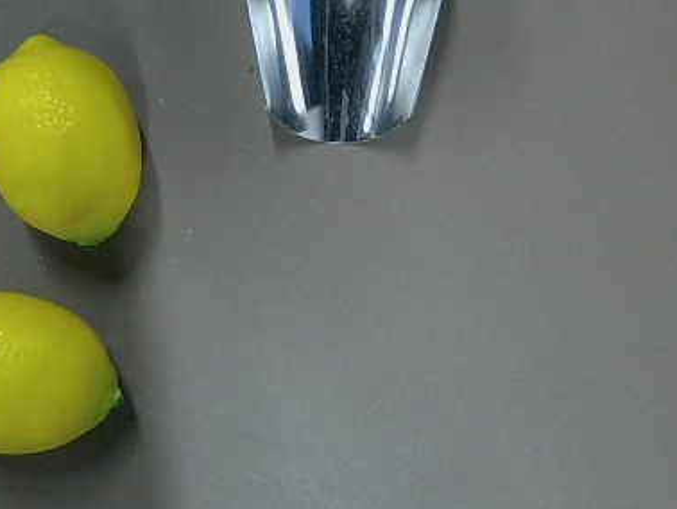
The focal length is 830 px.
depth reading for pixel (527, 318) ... 16.1 inches
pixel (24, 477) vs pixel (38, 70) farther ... Pixel (24, 477)
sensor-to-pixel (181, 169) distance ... 15.7 inches
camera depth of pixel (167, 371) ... 16.0 inches
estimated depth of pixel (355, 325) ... 16.0 inches
